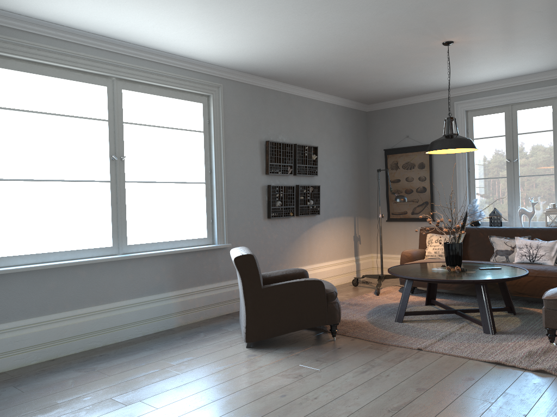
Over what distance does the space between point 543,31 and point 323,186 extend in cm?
326

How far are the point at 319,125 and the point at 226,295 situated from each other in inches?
112

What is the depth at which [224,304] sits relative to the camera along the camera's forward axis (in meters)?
5.33

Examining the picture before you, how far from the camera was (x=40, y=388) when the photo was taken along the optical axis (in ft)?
10.7

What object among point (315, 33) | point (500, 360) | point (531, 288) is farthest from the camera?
point (531, 288)

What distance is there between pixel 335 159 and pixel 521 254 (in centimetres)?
280

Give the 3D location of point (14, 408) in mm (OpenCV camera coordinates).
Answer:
(-1612, 1242, 2950)

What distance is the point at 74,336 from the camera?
4.05m

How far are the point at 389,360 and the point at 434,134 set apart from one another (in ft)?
14.3

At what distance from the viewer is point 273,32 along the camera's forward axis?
4.32 meters

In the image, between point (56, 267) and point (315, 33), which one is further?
point (315, 33)

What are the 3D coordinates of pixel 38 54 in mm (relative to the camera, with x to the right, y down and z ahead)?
(-1943, -1225, 3911)

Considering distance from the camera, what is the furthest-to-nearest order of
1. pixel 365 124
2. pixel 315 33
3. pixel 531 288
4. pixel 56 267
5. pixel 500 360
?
pixel 365 124 > pixel 531 288 > pixel 315 33 > pixel 56 267 > pixel 500 360

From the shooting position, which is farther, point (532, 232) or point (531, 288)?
point (532, 232)

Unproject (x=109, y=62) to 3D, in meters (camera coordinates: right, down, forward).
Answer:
(-1.52, -1.30, 4.36)

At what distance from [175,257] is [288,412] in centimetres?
249

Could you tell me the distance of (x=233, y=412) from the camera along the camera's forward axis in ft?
9.10

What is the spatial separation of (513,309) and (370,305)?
4.69 ft

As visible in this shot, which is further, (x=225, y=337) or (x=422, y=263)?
(x=422, y=263)

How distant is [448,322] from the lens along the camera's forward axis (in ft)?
15.1

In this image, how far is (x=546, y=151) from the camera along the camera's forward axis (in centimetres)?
613

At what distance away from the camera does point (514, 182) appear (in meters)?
6.38

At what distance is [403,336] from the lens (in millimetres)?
4175
